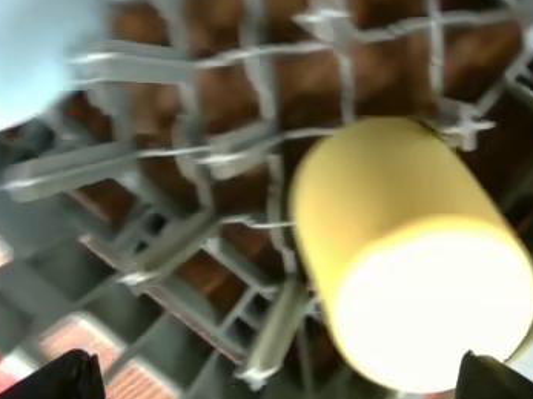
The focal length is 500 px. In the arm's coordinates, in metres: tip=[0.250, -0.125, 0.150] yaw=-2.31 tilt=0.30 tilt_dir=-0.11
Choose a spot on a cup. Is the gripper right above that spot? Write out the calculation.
Cup: pixel (415, 257)
Spot straight below the gripper: (312, 279)
Gap right in the image: about 0.027 m
Gap up in the image: about 0.011 m
Image right, in the arm's axes = (cos(yaw), sin(yaw)) = (cos(-2.31), sin(-2.31)) = (-0.674, -0.739)
Image up, in the arm's axes = (-sin(yaw), cos(yaw)) = (0.739, -0.674)
Move = gap right * image right + gap up * image up = 0.027 * (-0.674, -0.739) + 0.011 * (0.739, -0.674) = (-0.010, -0.027) m
New position = tip + move = (0.250, -0.125) + (-0.010, -0.027) = (0.240, -0.152) m
Distance to move = sqrt((-0.010)^2 + (-0.027)^2) = 0.029 m
Lined up (within 0.02 m)? 0.029 >= 0.02, so no
